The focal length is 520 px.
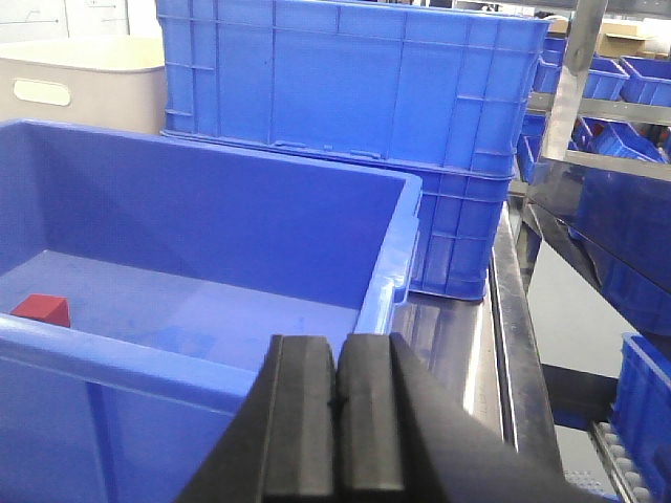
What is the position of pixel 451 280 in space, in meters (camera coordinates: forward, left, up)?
(0.627, -0.140, -0.055)

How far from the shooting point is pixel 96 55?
0.878 meters

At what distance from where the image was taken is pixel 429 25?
0.520 m

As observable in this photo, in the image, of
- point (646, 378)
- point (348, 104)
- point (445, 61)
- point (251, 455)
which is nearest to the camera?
point (251, 455)

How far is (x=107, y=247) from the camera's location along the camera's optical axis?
25.08 inches

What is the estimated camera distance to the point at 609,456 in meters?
0.884

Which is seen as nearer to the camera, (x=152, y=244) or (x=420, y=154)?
(x=420, y=154)

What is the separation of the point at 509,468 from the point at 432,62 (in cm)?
51.7

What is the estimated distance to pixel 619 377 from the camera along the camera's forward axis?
932 millimetres

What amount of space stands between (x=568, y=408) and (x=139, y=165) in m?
0.850

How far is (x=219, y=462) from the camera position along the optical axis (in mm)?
74

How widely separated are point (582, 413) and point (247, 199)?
77.0 cm

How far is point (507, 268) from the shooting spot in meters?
0.687

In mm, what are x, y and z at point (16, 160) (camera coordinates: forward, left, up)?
(595, 363, 85)

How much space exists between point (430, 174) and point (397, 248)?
23.1 centimetres

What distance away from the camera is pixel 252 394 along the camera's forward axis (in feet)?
0.303

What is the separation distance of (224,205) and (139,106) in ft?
0.573

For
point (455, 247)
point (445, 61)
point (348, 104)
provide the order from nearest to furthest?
point (445, 61), point (348, 104), point (455, 247)

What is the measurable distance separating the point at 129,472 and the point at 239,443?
10.04 inches

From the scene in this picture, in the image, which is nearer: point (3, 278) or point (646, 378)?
point (3, 278)

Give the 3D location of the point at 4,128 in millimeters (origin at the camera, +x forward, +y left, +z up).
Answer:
(577, 365, 119)

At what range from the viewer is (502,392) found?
1.601 ft

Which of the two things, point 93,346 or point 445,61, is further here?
point 445,61
